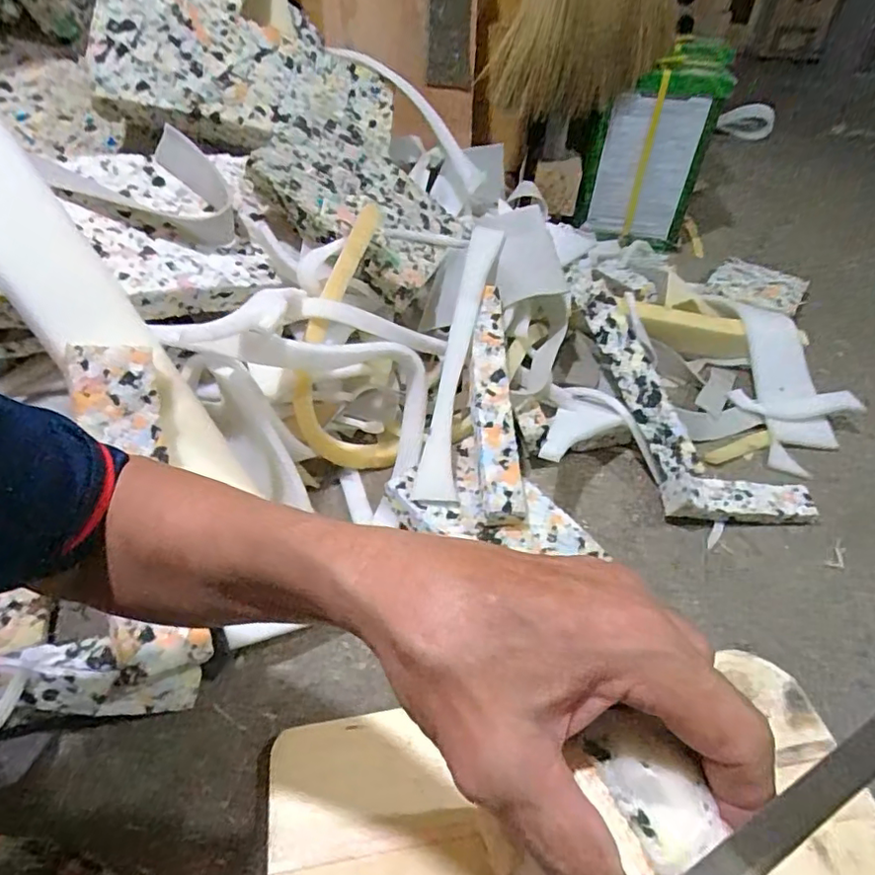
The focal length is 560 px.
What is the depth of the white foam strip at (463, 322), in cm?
70.7
